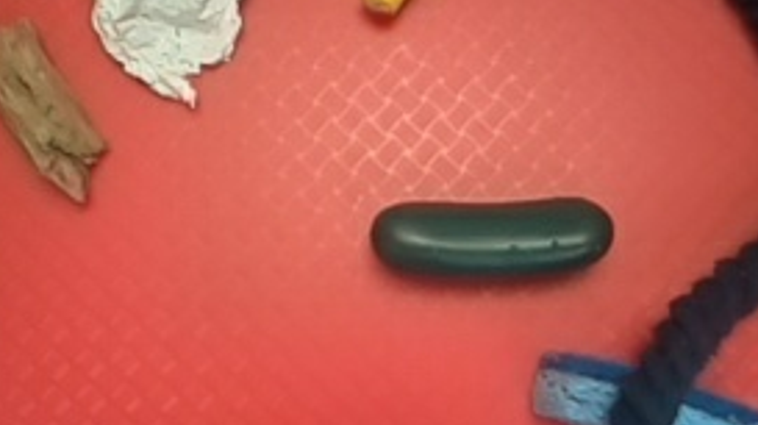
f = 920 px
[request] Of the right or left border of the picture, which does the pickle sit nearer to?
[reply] right
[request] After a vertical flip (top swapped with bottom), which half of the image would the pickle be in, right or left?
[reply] right
